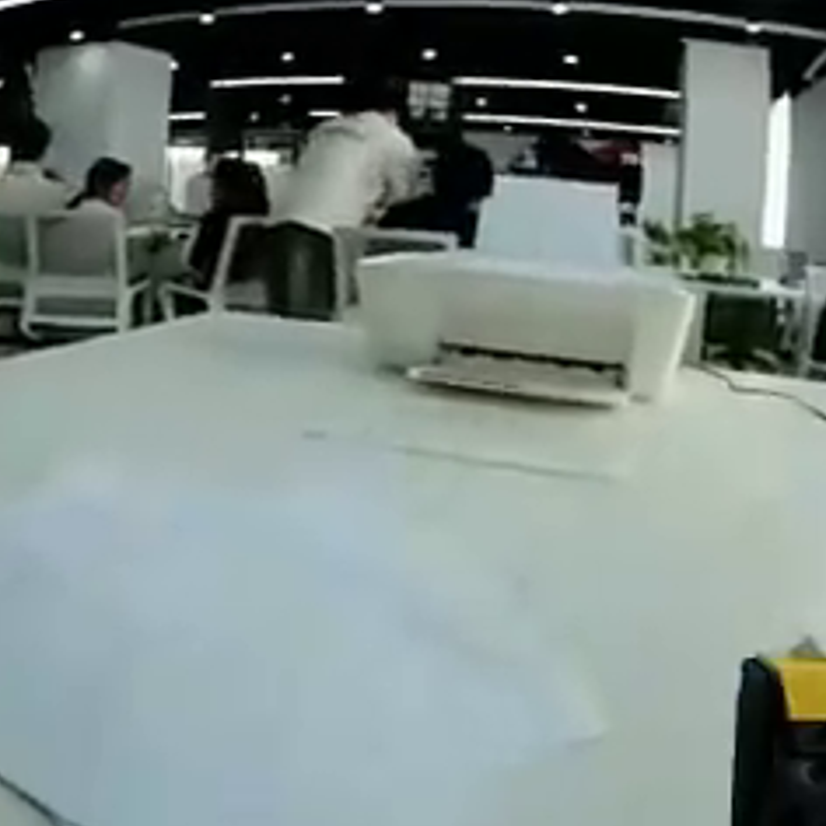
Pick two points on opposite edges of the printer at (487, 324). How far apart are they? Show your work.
Actual size ≈ 41.5 cm
Edges: (361, 312), (685, 345)
Size in the image = sqrt((685 - 361)^2 + (345 - 312)^2) = 326 px
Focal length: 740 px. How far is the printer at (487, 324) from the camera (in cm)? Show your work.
Depth = focal length * actual size / size in the image = 740 * 41.5 / 326 = 94.2 cm
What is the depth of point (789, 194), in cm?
584.9
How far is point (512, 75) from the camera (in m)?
5.519
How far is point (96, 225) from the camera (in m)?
3.001
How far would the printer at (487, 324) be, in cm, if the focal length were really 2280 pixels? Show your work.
Depth = focal length * actual size / size in the image = 2280 * 41.5 / 326 = 290.2 cm
